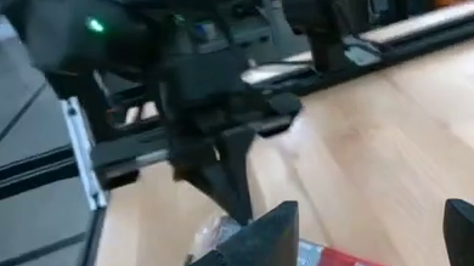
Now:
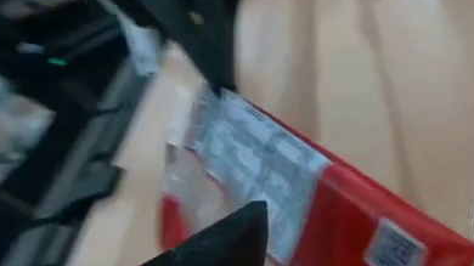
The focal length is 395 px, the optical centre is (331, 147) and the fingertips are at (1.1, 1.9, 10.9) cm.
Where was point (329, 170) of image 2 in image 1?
[327, 248]
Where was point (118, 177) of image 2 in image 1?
out of view
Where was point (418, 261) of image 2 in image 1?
out of view
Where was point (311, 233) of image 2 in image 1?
out of view
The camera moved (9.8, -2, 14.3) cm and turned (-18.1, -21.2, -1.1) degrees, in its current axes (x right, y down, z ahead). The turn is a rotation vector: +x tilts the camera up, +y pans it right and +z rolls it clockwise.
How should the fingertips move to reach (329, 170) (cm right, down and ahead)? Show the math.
Match in image 1: (327, 248)
Lens distortion: small
Corrected for the turn = (327, 248) rotated by (18.1, 21.2, 1.1) degrees = (478, 123)
Disparity in x = 478 - 329 = 149 px
Pixels from centre = 478 - 331 = 147 px
Depth = (focal length * move right - pixels from centre * move ahead) / disparity = (395 * 9.8 - 147 * 14.3) / 149 = (3871 - 2102.1) / 149 = 1768.9 / 149 = 11.9 cm
Right of the camera = (x - centre x) * depth / focal length = (329 - 331) * 11.9 / 395 = -0.1 cm
Down from the camera = (y - centre y) * depth / focal length = (170 - 147) * 11.9 / 395 = 0.7 cm
Offset = (right, down, depth) - fingertips = (-0.1, 0.7, 11.9) - (1.1, 1.9, 10.9) = (-1.2, -1.2, 1.0) cm
Would the fingertips close on that exact spot? maybe
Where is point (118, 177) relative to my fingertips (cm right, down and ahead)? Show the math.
Match in image 1: out of view, so can't triangulate
Estimated depth: about 29.6 cm
Right of the camera = (x - centre x) * depth / focal length = (118 - 331) * 29.6 / 395 = -16.0 cm
Down from the camera = (y - centre y) * depth / focal length = (177 - 147) * 29.6 / 395 = 2.2 cm
Offset = (right, down, depth) - fingertips = (-16.0, 2.2, 29.6) - (1.1, 1.9, 10.9) = (-17.1, 0.3, 18.7) cm
Would the fingertips close on that exact spot? no
